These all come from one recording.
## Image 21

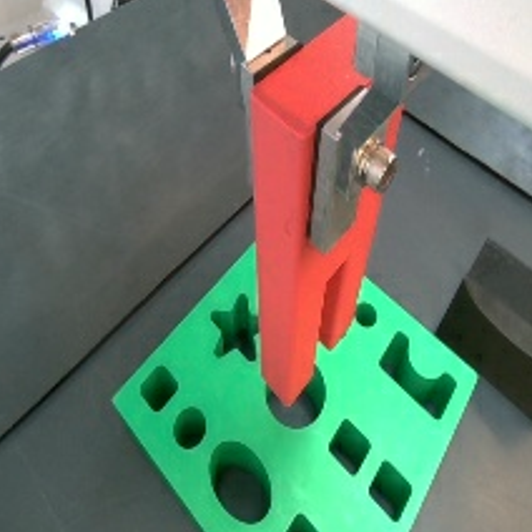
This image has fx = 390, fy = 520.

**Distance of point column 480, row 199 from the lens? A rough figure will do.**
It's about 0.52 m away.

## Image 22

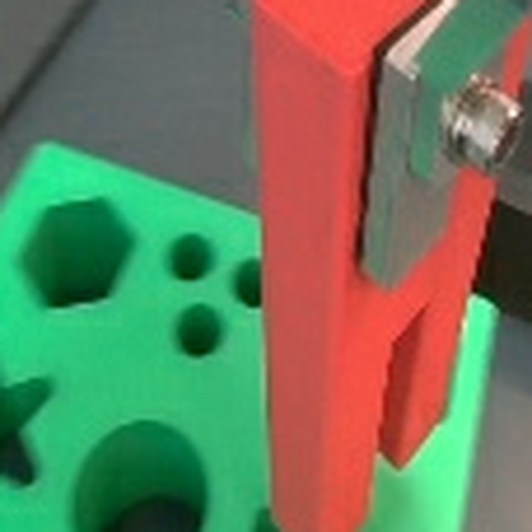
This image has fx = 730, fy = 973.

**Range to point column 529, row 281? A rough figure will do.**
It's roughly 0.37 m from the lens.

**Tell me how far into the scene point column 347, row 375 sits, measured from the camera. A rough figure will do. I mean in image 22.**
I'd say 0.16 m.

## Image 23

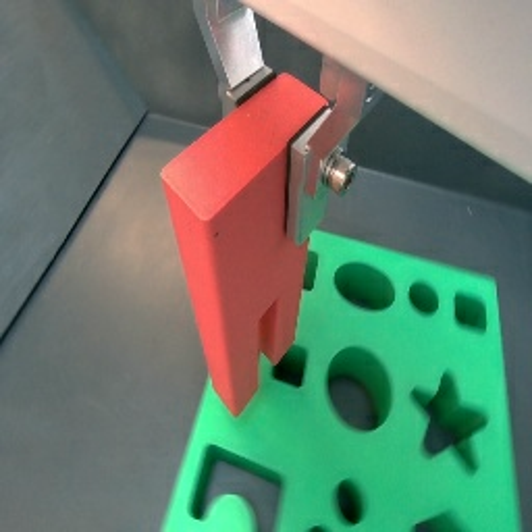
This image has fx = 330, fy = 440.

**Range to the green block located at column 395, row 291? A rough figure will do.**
It's roughly 0.29 m from the lens.

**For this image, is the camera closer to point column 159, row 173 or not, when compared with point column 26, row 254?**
nope

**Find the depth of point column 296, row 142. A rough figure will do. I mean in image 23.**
I'd estimate 0.11 m.

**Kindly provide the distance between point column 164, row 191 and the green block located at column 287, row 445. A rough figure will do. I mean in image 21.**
About 0.24 m.

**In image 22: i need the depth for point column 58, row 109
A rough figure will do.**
About 0.46 m.

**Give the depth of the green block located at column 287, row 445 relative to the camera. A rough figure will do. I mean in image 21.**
The depth is 0.31 m.

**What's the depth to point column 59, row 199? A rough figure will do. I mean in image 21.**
About 0.36 m from the camera.

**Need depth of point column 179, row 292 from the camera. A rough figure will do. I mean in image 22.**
Depth: 0.33 m.

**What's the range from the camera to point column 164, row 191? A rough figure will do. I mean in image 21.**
Maybe 0.43 m.

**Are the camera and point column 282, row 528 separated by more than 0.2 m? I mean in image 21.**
yep

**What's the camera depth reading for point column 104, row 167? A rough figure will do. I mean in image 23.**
It's 0.44 m away.

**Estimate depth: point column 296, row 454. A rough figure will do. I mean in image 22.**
0.19 m, roughly.

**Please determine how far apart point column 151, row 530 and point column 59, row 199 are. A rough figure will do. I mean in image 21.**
About 0.24 m, straight-line.

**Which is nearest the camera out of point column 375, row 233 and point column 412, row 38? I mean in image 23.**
Should be point column 412, row 38.

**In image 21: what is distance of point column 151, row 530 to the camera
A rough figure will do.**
Looks like 0.33 m.

